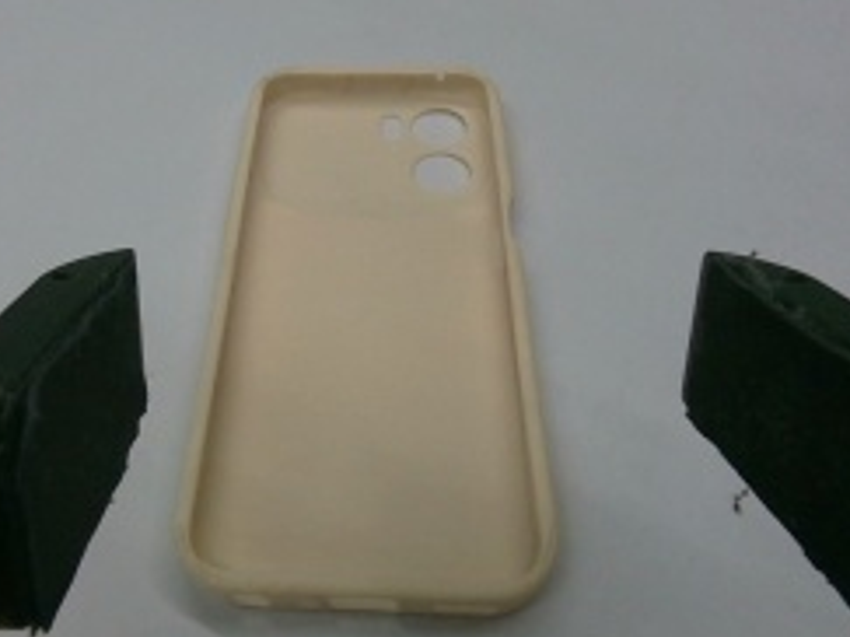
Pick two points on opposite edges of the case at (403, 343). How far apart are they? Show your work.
Physical size ≈ 8.1 cm
Opposite edges: (215, 343), (529, 343)
Size in pixels = 529 − 215 = 314 px
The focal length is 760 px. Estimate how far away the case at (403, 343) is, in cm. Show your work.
Depth = focal length × physical size ÷ size in pixels = 760 × 8.1 ÷ 314 = 19.6 cm
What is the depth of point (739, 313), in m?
0.08
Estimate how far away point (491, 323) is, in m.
0.20
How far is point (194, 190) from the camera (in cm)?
23.7
